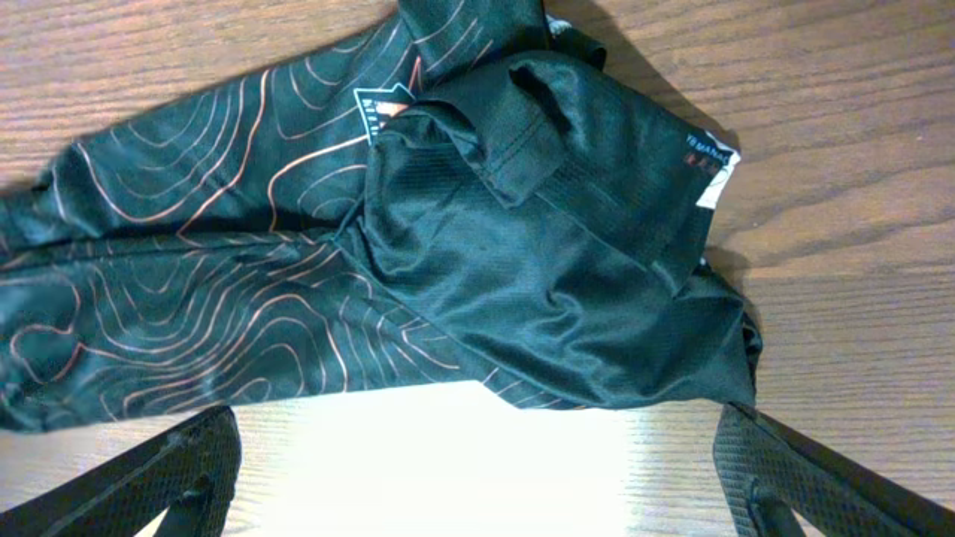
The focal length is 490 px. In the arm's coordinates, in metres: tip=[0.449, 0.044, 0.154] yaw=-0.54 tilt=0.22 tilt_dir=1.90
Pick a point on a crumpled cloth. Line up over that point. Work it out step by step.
Crumpled cloth: pixel (537, 254)
Spot straight below the gripper: (524, 265)
Offset right in the image ≈ 0.006 m
Offset up in the image ≈ 0.006 m
Image right, in the arm's axes = (cos(yaw), sin(yaw)) = (cos(-0.54), sin(-0.54)) = (0.858, -0.514)
Image up, in the arm's axes = (-sin(yaw), cos(yaw)) = (0.514, 0.858)
Move = offset right × image right + offset up × image up = 0.006 × (0.858, -0.514) + 0.006 × (0.514, 0.858) = (0.008, 0.002) m
Goal = tip + move = (0.449, 0.044) + (0.008, 0.002) = (0.457, 0.046) m
Distance to move = √(0.008² + 0.002²) = 0.008 m
Lined up before moving (within 0.02 m)? 0.008 < 0.02, so yes
